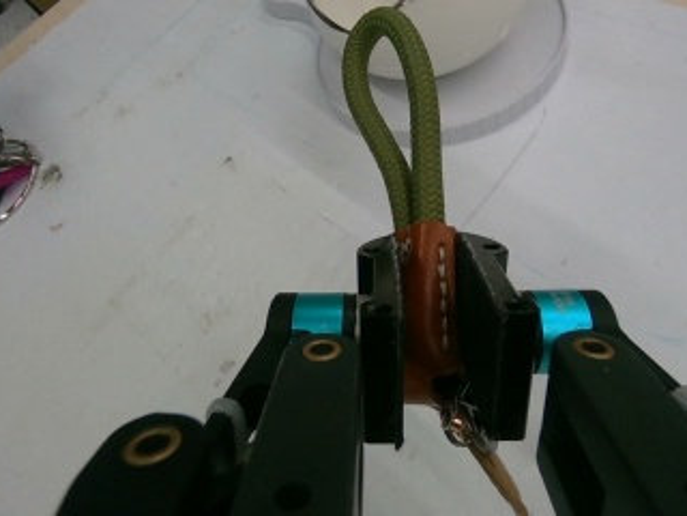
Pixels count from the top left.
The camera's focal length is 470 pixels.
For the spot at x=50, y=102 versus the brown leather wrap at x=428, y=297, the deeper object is the spot at x=50, y=102.
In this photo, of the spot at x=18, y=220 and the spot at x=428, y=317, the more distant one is the spot at x=18, y=220.
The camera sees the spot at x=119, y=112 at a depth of 0.393 m.
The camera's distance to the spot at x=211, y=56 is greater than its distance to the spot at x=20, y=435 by 0.109 m.
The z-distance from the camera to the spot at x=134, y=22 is 0.450 m.
